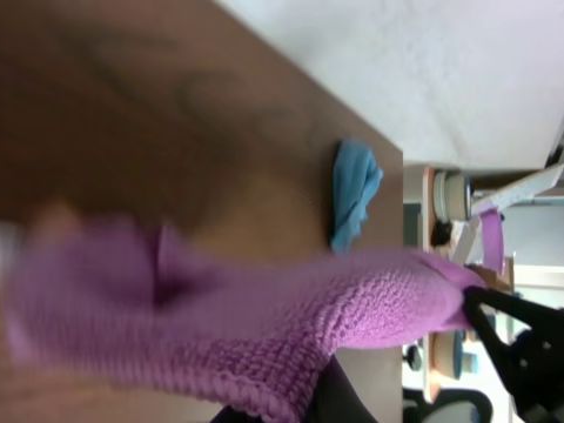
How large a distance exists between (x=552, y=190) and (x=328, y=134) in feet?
5.76

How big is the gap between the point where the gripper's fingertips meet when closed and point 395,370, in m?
0.95

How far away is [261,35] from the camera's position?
0.45 metres

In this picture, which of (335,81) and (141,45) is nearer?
(141,45)

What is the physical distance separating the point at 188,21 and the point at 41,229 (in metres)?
0.23

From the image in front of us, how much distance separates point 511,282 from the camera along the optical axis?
2.01m

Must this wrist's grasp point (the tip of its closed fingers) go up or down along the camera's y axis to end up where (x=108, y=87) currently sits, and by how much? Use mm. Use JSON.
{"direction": "up", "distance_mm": 124}

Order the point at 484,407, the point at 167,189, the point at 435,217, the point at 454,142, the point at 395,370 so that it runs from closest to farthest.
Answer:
the point at 167,189 < the point at 395,370 < the point at 454,142 < the point at 435,217 < the point at 484,407

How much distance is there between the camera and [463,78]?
64.0 centimetres

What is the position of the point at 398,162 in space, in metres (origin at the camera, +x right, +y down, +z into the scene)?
(0.307, -0.128, 0.993)

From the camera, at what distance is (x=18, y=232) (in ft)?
0.75

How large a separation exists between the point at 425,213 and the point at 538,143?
39.5 cm

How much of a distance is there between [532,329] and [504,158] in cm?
111.7

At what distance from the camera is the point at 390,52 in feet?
1.80

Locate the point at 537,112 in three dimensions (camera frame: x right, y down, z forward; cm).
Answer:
(55.4, -21.5, 80.5)

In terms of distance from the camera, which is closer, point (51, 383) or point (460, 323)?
point (51, 383)

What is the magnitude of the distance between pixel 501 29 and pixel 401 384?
2.760 feet

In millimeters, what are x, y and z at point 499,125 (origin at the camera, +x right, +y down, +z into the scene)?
(518, -205, 887)

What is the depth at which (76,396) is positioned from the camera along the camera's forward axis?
256 millimetres

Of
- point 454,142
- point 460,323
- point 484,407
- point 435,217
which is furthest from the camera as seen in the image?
point 484,407

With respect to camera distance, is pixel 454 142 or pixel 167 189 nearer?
pixel 167 189

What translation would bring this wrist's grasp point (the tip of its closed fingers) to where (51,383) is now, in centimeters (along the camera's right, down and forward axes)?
(-14.7, 7.5, 14.7)

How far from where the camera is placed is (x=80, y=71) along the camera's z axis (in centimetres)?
26.2

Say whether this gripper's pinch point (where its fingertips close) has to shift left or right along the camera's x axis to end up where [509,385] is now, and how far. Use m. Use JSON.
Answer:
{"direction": "right", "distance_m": 0.166}

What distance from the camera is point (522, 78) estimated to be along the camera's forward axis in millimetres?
640

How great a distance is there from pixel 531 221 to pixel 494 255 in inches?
51.37

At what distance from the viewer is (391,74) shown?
616mm
